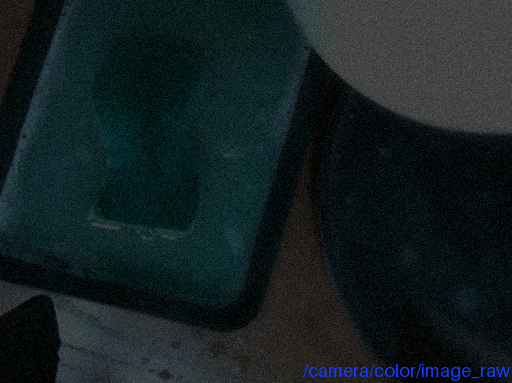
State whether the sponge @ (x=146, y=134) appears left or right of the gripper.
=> Left.
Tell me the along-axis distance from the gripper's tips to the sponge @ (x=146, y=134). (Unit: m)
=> 0.205 m.
